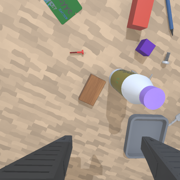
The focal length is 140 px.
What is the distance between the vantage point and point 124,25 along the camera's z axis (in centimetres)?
29.4

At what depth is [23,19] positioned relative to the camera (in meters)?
0.273

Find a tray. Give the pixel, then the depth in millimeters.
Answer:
(143, 129), 361 millimeters

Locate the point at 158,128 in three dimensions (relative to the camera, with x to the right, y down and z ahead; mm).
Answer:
(188, 106, 365)

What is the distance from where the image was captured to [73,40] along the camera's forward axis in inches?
11.48

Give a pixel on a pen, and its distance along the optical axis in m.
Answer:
(169, 15), 0.291 m

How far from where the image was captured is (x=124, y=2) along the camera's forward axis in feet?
0.927

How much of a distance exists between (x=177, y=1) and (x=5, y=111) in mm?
457

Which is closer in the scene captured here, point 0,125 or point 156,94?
point 156,94

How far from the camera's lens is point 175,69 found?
33.1cm

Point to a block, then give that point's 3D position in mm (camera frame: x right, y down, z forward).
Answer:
[92, 89], at (5, 0, 303)

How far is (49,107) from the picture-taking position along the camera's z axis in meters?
0.324

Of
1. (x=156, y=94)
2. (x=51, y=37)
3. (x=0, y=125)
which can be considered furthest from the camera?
(x=0, y=125)

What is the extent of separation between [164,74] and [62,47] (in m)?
0.253

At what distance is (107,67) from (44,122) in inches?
7.96

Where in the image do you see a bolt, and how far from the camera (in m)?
[78,52], 0.292 m

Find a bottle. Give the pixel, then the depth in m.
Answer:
[136, 89], 0.194 m

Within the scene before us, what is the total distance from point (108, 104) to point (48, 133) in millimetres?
165

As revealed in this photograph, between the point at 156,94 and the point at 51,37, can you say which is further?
the point at 51,37

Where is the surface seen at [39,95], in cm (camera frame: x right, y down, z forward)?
(-11.4, 1.3, 31.4)

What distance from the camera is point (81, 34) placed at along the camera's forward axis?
0.290 m

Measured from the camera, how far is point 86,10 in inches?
11.02
